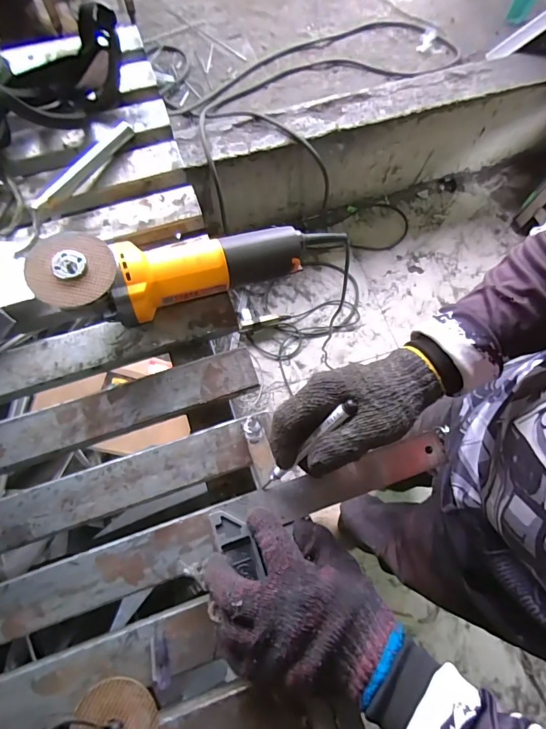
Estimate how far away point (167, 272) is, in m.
0.401
